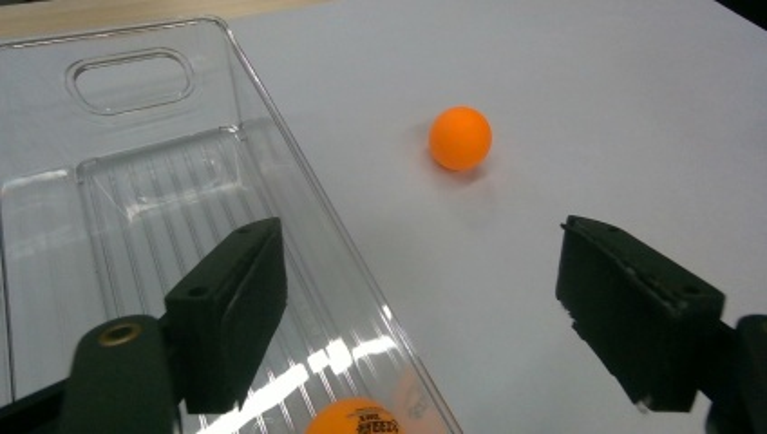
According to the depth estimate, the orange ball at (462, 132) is 236 mm from the camera.
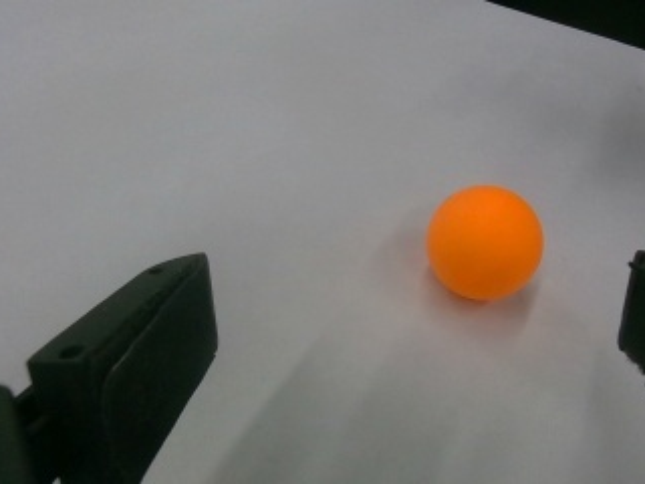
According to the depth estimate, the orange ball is 139 mm from the camera.
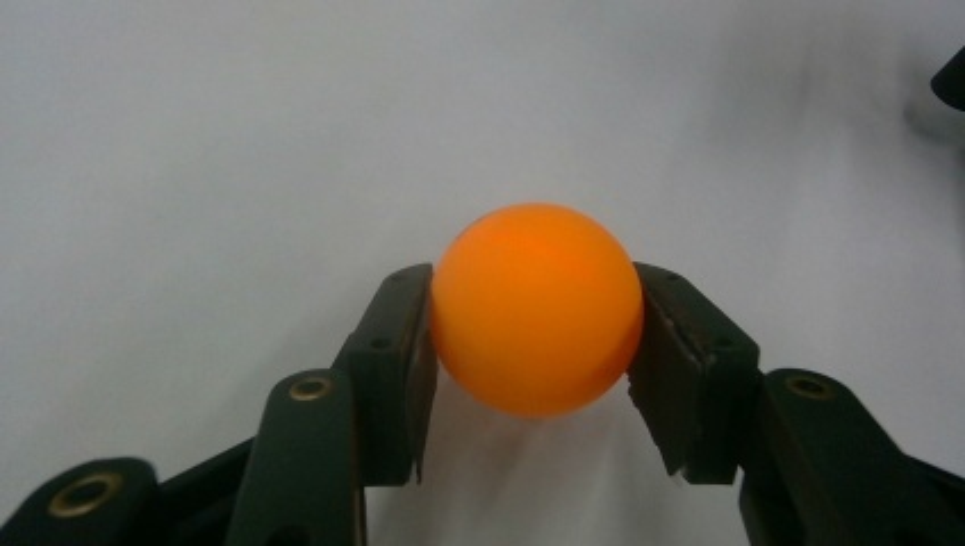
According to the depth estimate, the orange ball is 69 mm from the camera.
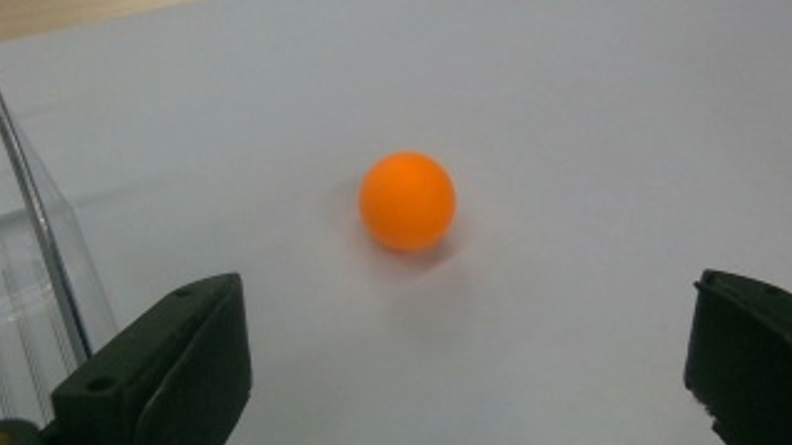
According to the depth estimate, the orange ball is 208 mm from the camera.
